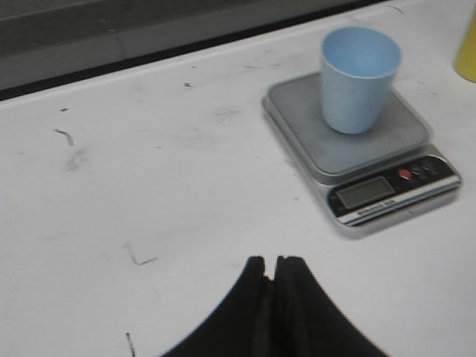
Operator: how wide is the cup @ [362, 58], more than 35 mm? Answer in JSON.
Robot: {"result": true}
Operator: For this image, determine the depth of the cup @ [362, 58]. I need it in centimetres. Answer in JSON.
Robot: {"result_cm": 43.5}
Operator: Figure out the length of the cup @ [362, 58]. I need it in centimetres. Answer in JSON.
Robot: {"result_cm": 10.2}
